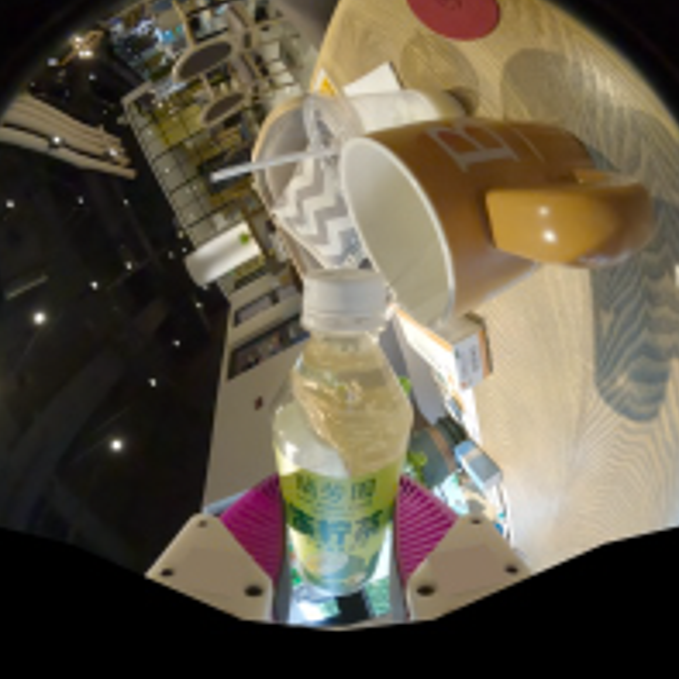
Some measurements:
**What's the distance between the large yellow mug at column 470, row 187 and the point at column 136, row 201?**
21.4 ft

**Which has more distance from the camera: the large yellow mug at column 470, row 187 or the dark glossy floor at column 91, row 318?**
the dark glossy floor

**camera to the point at column 491, row 356 distance pls**
1.1 ft

**For this image, determine the depth of the point at column 129, row 270.**
10.4 ft

